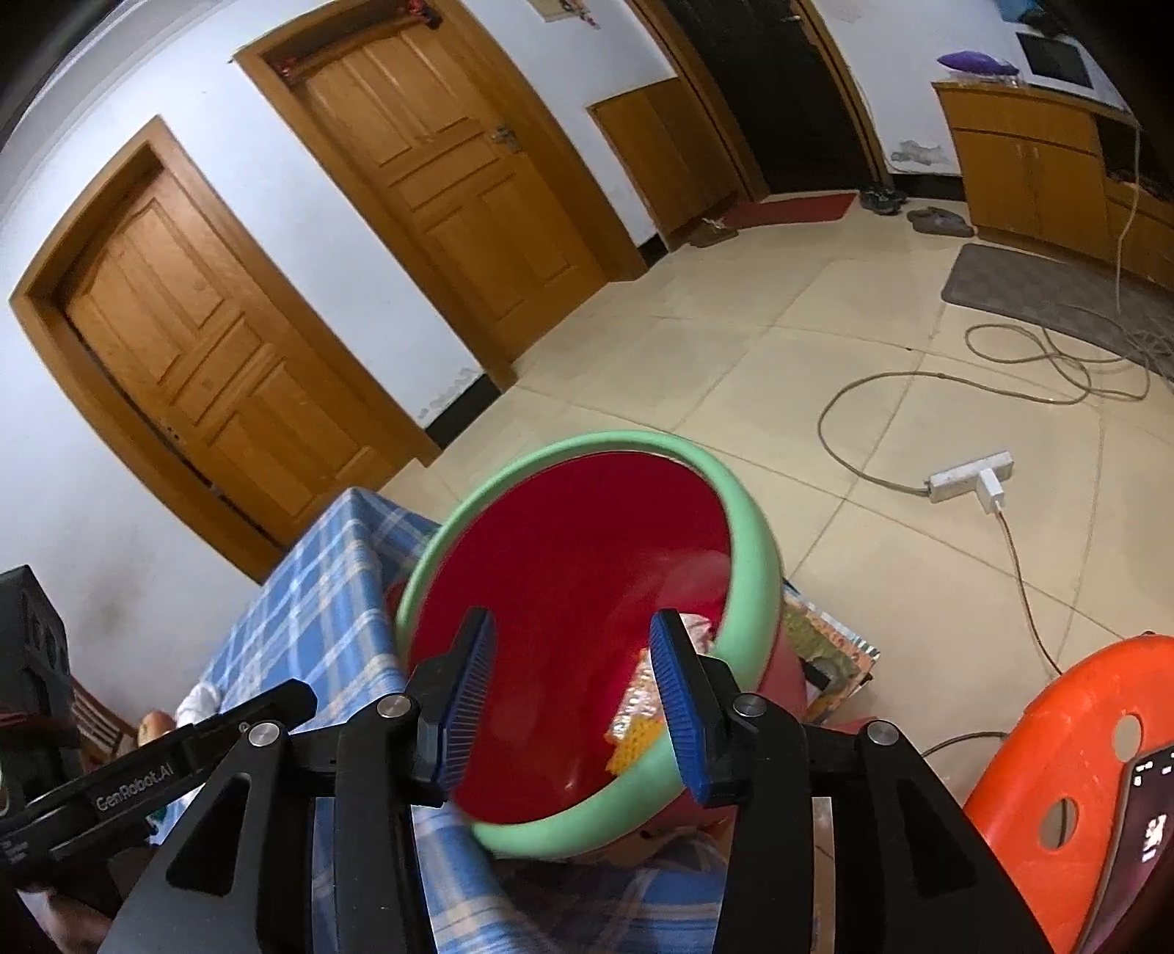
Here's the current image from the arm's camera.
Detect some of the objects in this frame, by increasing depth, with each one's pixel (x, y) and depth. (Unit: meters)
red doormat: [832, 208], 1.570 m
wooden cabinet: [682, 172], 1.898 m

